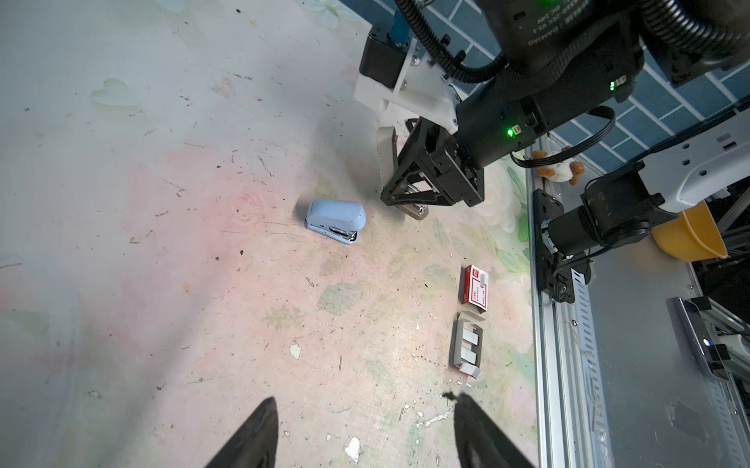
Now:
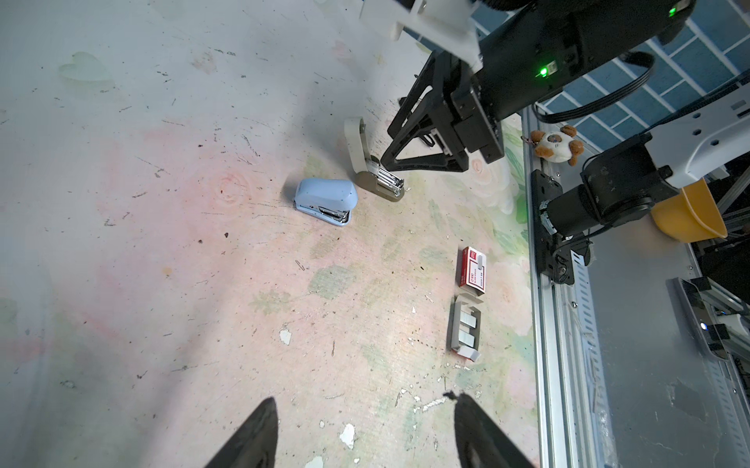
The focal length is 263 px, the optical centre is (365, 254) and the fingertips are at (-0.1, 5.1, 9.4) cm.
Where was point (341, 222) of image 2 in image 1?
[349, 240]
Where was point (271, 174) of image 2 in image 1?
[284, 194]
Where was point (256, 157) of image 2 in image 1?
[271, 177]
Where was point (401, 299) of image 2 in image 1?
[406, 316]
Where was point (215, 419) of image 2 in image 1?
[228, 431]
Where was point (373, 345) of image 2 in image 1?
[378, 361]
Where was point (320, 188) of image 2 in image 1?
[331, 210]
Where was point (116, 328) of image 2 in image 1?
[139, 341]
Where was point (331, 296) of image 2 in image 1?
[338, 313]
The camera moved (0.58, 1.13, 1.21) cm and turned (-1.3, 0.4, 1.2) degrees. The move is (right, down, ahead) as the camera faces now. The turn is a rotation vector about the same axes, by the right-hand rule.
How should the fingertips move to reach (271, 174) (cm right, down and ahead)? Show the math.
Match in image 1: (284, 194)
Lens distortion: small, but non-square pixels can throw off triangulation
Depth: about 27.5 cm
Right of the camera: about -9.8 cm
Down from the camera: about -7.8 cm
From the fingertips = (right, down, depth) - fingertips = (-9.8, -7.8, 27.5) - (-0.1, 5.1, 9.4) = (-9.7, -12.9, 18.1) cm
Is that point where the fingertips would close? no
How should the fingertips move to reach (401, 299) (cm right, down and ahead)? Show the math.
Match in image 1: (406, 316)
Lens distortion: small, but non-square pixels can throw off triangulation
Depth: about 28.7 cm
Right of the camera: about 4.0 cm
Down from the camera: about 4.6 cm
From the fingertips = (right, down, depth) - fingertips = (4.0, 4.6, 28.7) - (-0.1, 5.1, 9.4) = (4.1, -0.5, 19.3) cm
Is that point where the fingertips would close? no
